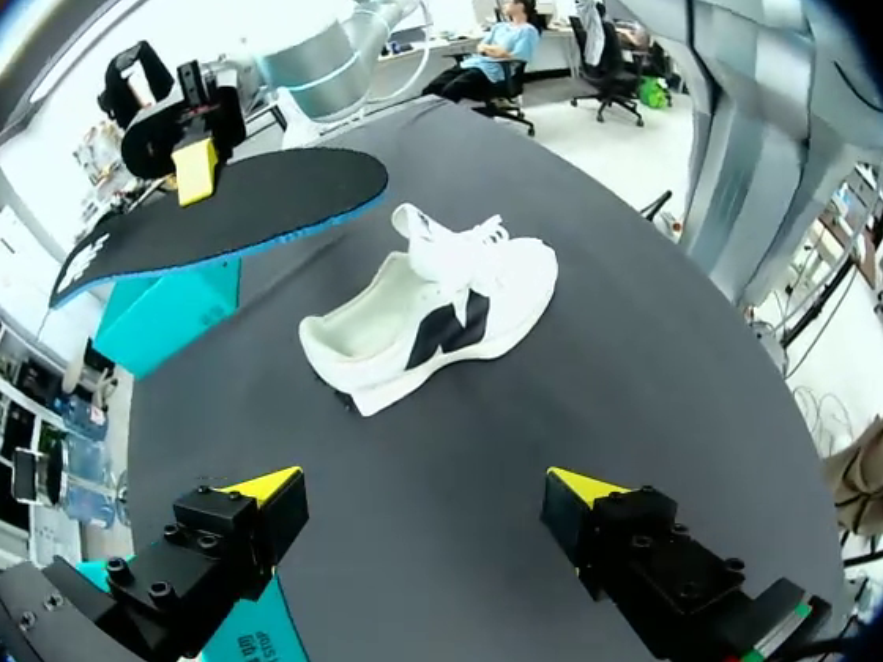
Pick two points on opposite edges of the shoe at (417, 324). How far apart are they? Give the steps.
True size ~ 24.1 cm
Edge pixels: (352, 402), (500, 226)
Apparent size = sqrt((500 - 352)**2 + (402 - 226)**2) = 230 px
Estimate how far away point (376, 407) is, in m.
0.344
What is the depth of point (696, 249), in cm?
55.9
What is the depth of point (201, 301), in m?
0.452
